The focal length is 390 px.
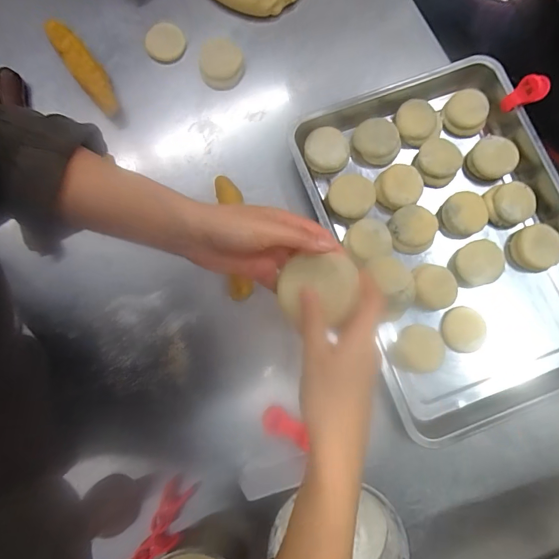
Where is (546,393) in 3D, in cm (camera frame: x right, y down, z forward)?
(35.6, 15.2, 52.6)

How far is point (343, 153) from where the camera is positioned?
0.585 m

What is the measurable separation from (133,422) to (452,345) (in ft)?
1.524

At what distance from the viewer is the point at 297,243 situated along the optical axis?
0.308 metres

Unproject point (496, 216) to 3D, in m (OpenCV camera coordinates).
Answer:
(0.317, -0.091, 0.576)

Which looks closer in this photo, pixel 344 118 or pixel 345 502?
pixel 345 502

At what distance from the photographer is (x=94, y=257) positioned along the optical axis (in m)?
0.601

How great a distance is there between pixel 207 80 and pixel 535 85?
0.480m

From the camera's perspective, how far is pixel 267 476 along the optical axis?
0.523 m

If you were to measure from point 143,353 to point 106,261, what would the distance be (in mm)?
158

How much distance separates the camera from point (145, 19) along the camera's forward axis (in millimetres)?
650

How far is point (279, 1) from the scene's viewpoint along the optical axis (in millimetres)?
627

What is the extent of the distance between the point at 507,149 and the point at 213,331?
0.509 meters

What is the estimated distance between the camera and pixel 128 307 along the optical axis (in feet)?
1.873

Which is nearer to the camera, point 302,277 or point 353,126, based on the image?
point 302,277

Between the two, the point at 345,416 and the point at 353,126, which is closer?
the point at 345,416

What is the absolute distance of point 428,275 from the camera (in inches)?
22.03

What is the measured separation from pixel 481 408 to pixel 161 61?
0.707 metres

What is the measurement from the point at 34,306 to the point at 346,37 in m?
0.641

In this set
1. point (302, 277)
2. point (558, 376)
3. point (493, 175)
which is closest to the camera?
point (302, 277)

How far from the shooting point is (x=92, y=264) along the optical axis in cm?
60.0

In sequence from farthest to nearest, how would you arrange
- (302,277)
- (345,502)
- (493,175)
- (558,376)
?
(493,175) > (558,376) > (302,277) > (345,502)

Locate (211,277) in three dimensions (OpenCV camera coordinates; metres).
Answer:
(-0.105, -0.003, 0.609)
